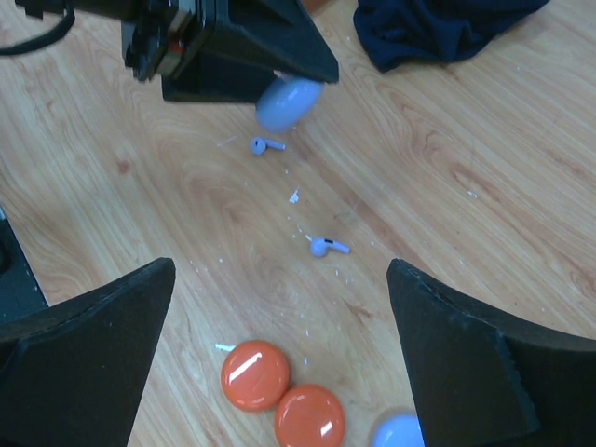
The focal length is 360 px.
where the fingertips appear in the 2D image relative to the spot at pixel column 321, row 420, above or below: above
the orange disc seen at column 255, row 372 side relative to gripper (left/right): left
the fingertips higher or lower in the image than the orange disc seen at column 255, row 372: higher
